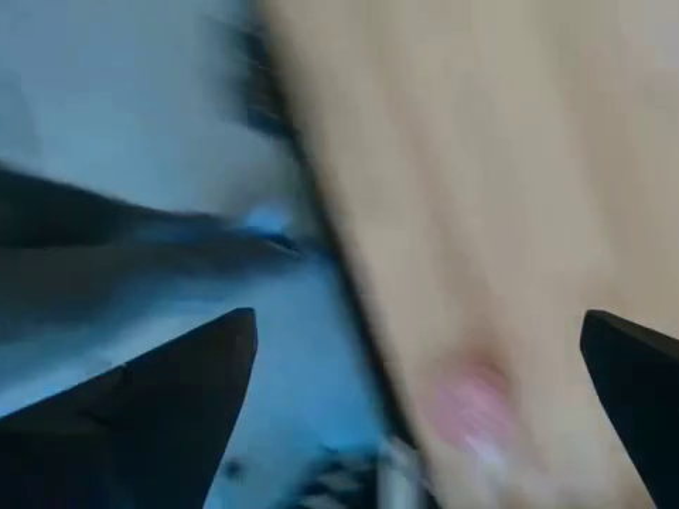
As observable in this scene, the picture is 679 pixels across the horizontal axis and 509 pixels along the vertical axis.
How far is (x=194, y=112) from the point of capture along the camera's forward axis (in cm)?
101.6

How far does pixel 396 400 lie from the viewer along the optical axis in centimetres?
40.6

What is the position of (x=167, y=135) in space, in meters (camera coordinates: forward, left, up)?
(1.058, 0.378, 0.266)

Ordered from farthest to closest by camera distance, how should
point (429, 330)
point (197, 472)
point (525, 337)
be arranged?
point (429, 330), point (525, 337), point (197, 472)

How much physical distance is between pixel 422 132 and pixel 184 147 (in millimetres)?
795

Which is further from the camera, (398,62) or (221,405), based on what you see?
(398,62)

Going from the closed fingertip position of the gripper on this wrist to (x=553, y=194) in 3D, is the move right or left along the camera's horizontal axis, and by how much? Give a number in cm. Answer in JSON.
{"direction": "right", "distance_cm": 13.5}

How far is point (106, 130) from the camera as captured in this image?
45.11 inches

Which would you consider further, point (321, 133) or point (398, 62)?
point (321, 133)

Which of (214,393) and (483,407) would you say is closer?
(214,393)

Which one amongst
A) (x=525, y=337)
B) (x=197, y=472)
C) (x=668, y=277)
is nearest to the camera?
(x=197, y=472)

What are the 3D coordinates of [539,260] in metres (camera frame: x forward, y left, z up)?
(0.332, -0.150, -0.005)

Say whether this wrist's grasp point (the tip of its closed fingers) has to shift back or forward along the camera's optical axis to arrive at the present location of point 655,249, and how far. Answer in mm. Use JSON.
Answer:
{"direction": "forward", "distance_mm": 185}

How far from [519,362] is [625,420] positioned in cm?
28.0

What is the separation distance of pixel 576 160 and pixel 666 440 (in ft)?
0.911

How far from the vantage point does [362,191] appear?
0.397 m

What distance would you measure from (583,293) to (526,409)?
103 mm

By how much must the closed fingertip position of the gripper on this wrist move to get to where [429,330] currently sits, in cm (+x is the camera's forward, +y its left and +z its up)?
(27.5, -5.6, -4.5)

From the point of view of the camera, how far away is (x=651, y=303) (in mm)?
298

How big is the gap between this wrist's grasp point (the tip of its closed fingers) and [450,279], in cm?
27.0

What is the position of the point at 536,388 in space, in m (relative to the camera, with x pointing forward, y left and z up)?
(0.344, -0.153, -0.104)

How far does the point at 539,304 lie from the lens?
336mm

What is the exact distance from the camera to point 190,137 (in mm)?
1028

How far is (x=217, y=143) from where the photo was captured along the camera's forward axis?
3.264 feet

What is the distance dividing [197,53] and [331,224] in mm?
762

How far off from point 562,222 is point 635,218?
48 millimetres

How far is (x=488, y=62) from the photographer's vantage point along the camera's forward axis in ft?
1.087
